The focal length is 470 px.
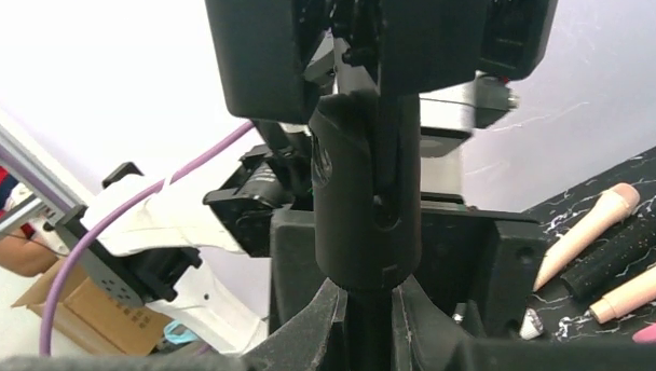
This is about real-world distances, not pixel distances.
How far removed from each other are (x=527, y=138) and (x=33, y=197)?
893 millimetres

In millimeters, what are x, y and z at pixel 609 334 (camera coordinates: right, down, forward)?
(348, 185, 533)

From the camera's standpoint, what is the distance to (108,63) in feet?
2.395

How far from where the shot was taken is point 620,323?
1.755ft

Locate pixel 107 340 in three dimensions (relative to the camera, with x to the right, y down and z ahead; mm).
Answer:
(-452, 321, 996)

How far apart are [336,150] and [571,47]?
0.762 metres

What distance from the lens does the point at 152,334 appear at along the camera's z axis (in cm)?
105.6

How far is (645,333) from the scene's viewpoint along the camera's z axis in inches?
19.13

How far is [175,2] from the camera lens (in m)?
0.688

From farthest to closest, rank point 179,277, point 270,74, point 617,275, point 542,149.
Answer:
point 542,149 → point 617,275 → point 179,277 → point 270,74

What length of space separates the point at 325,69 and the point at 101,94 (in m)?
0.759

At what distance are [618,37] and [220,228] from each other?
69.4 cm

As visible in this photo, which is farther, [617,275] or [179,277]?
[617,275]

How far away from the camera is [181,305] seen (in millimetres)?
506

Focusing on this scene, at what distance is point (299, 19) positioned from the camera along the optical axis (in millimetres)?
72

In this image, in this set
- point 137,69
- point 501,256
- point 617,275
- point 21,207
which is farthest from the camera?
point 21,207

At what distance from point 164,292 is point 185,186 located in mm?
162

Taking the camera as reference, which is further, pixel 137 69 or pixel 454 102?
pixel 137 69

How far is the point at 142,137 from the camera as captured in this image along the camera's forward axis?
78.3cm

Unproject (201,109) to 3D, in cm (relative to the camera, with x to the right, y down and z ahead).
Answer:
(-19.4, -11.7, 76.0)

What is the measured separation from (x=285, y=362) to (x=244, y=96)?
43mm

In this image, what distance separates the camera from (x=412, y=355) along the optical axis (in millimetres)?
76

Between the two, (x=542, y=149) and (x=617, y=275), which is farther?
(x=542, y=149)
